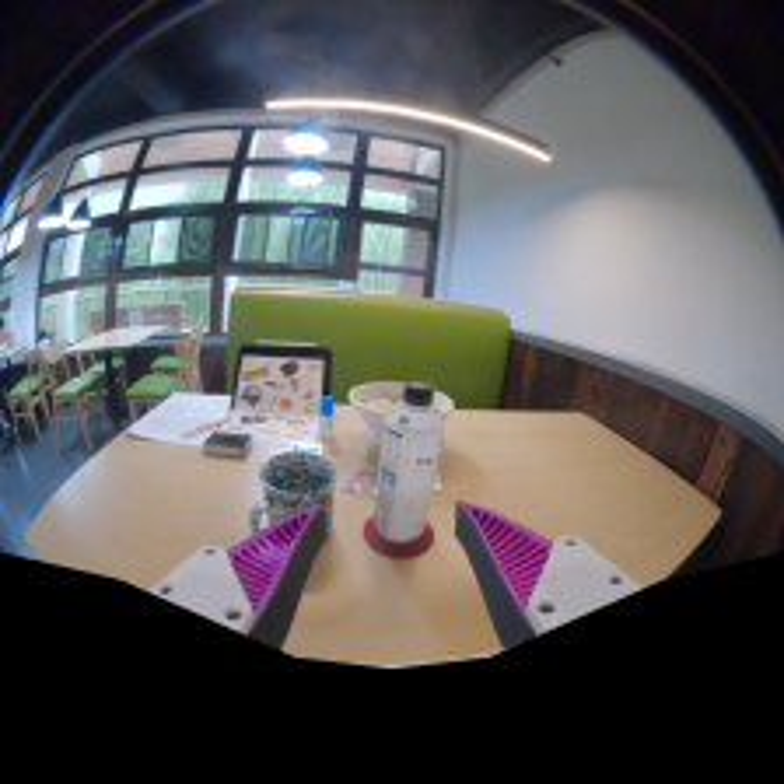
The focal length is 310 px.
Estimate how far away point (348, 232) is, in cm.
284.7
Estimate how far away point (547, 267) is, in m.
1.483
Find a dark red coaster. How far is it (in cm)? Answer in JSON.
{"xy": [421, 544], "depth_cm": 33.6}
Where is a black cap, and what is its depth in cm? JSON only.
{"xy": [414, 393], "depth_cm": 30.2}
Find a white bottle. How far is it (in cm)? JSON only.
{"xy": [411, 435], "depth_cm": 29.5}
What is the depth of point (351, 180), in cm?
265.6
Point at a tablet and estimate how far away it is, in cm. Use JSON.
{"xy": [288, 379], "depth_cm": 72.2}
